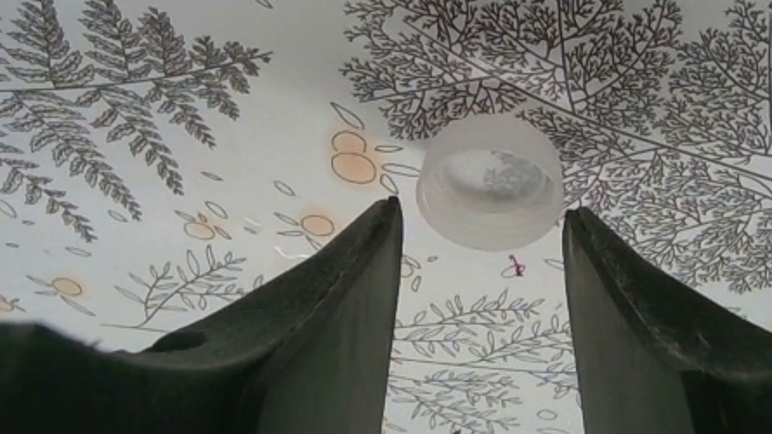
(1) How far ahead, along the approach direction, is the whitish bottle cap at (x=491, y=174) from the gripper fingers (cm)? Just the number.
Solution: 1.5
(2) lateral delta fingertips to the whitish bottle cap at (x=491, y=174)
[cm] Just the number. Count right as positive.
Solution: 0.2
